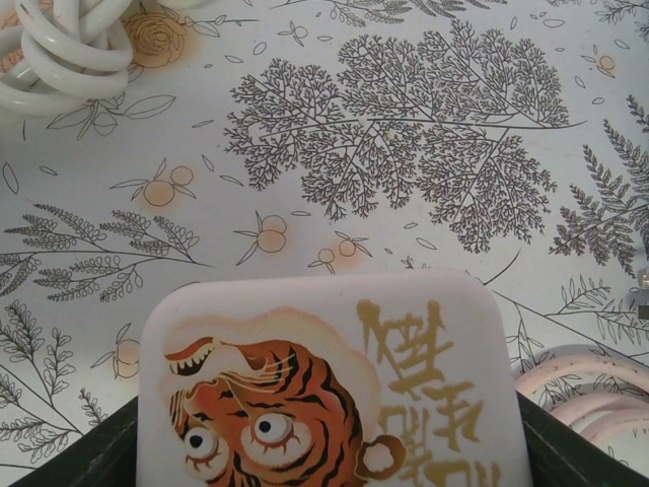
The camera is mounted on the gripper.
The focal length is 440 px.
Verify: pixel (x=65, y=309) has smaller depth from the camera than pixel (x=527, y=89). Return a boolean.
true

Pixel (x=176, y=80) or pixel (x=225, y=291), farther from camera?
pixel (x=176, y=80)

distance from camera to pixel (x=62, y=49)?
14.0 cm

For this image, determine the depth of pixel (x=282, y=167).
17.9 cm

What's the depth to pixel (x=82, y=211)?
16.5 cm

